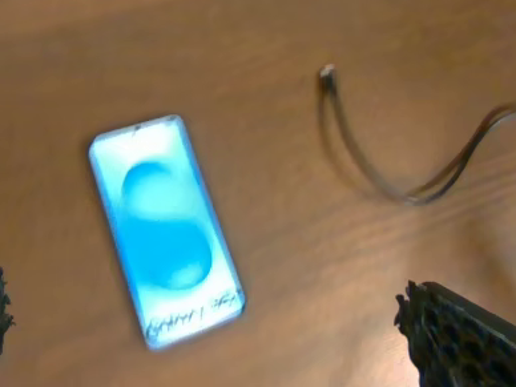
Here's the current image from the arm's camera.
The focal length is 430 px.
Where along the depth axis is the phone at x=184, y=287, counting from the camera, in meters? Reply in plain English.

From the lens, the phone at x=184, y=287 is about 0.31 m away.

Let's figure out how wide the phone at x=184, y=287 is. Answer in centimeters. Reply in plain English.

The phone at x=184, y=287 is approximately 8 cm in width.

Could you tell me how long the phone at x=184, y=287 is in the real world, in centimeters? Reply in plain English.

The actual length of the phone at x=184, y=287 is close to 16 cm.

